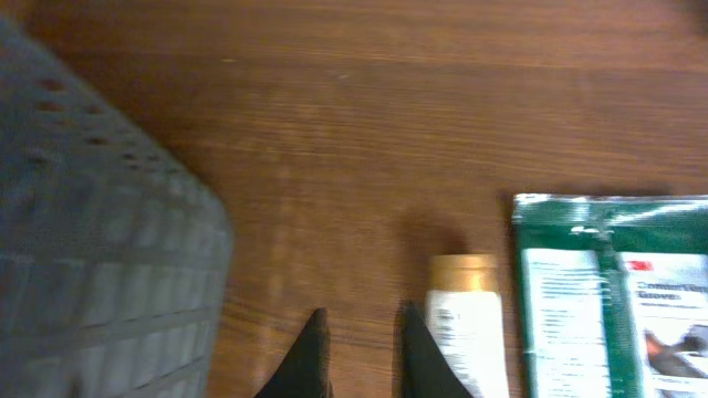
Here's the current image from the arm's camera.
- To centre the green packet at pixel (613, 250) in view, should the wrist camera pan left or right? Answer in JSON.
- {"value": "right"}
- If the image were rotated a full 360 degrees, which side would the green packet at pixel (613, 250) be on, left or right? Answer in JSON.
- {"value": "right"}
